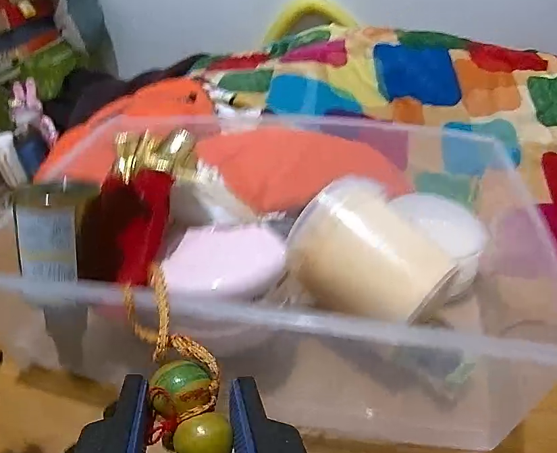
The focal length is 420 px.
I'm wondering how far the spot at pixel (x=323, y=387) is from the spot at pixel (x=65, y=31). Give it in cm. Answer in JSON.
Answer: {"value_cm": 182.4}
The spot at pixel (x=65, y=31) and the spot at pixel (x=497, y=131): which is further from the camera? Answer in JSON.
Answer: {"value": "spot at pixel (x=65, y=31)"}
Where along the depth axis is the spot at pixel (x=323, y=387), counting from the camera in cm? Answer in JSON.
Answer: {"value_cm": 13.9}
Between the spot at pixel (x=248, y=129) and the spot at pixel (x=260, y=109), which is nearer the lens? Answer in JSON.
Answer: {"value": "spot at pixel (x=248, y=129)"}
